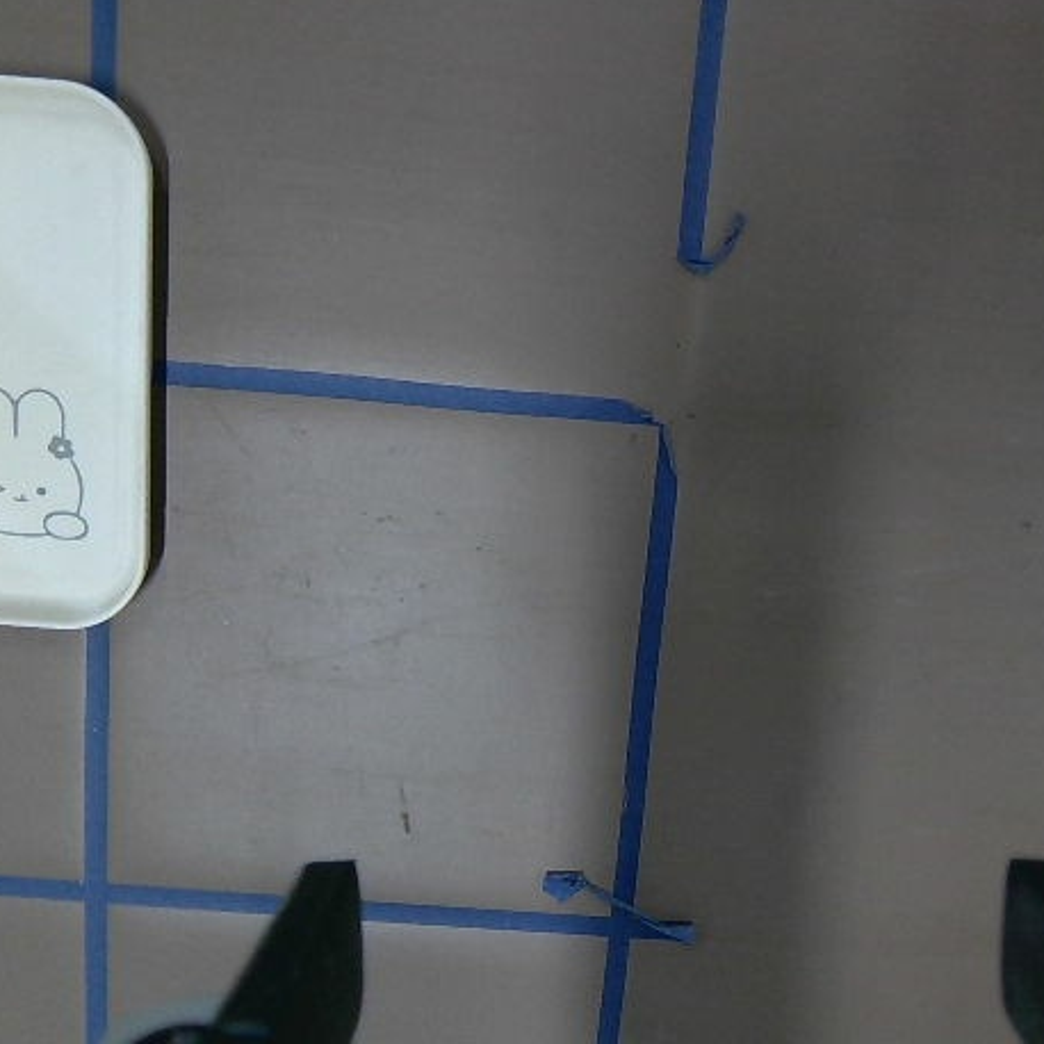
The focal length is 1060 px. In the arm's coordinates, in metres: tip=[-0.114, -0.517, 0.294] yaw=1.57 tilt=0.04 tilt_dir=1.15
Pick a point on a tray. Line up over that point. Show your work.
Tray: pixel (14, 183)
Going straight down, the gripper lands at: (618, 544)
Error right in the picture ≈ -0.240 m
Error up in the picture ≈ 0.156 m
Picture right, in the arm's axes = (cos(yaw), sin(yaw)) = (cos(1.57), sin(1.57)) = (0.001, 1.000)
Picture up, in the arm's axes = (-sin(yaw), cos(yaw)) = (-1.000, 0.001)
Move = error right × picture right + error up × picture up = -0.240 × (0.001, 1.000) + 0.156 × (-1.000, 0.001) = (-0.156, -0.240) m
Goal = tip + move = (-0.114, -0.517) + (-0.156, -0.240) = (-0.270, -0.757) m
Length of the move = √((-0.156)² + (-0.240)²) = 0.286 m
Lined up to begin with (within 0.02 m)? 0.286 ≥ 0.02, so no
